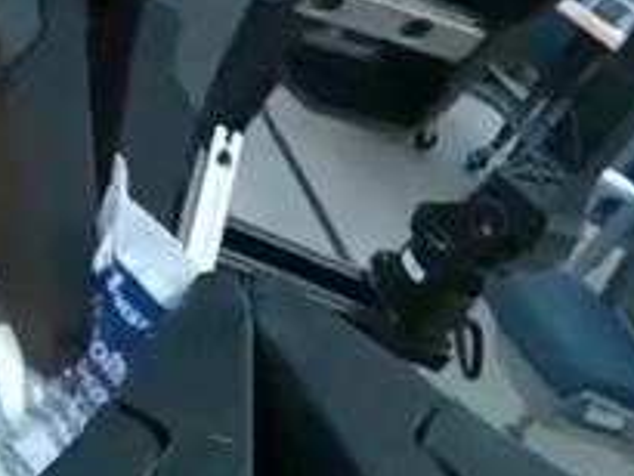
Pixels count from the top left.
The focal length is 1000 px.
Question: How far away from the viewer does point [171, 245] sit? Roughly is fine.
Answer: It's roughly 12 centimetres from the lens.

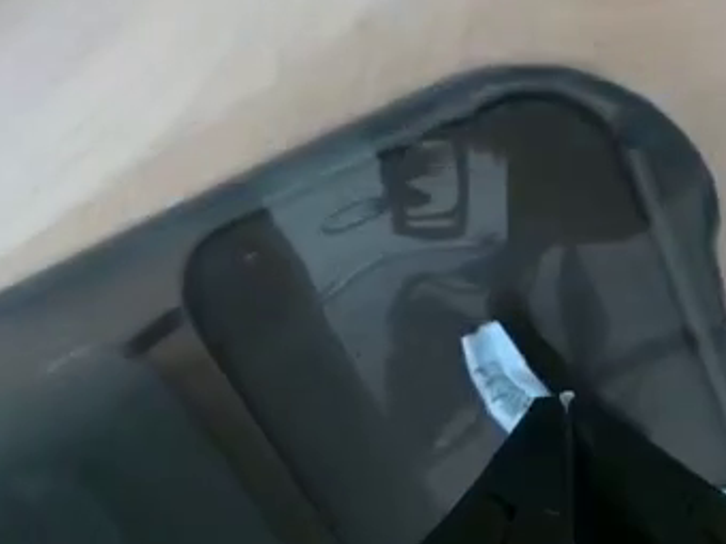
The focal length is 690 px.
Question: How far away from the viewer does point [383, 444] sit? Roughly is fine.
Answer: It's roughly 19 centimetres from the lens.

